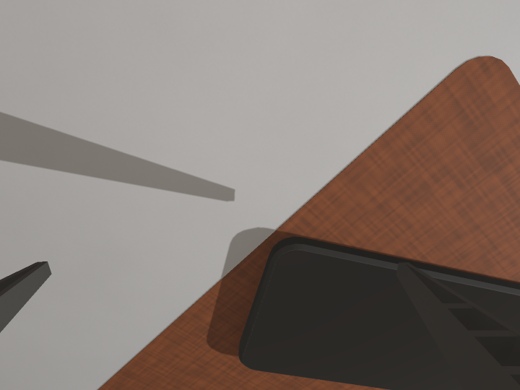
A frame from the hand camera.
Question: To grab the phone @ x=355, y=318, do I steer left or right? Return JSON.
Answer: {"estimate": "right"}

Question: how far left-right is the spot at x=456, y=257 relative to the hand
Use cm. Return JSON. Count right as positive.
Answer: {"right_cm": 9.5}

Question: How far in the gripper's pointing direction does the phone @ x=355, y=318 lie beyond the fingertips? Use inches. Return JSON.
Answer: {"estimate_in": 0.8}

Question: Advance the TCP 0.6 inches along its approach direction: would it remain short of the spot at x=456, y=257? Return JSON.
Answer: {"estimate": true}

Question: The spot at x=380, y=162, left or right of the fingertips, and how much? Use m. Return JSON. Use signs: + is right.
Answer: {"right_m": 0.055}

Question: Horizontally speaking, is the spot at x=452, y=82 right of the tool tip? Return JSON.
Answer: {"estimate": true}

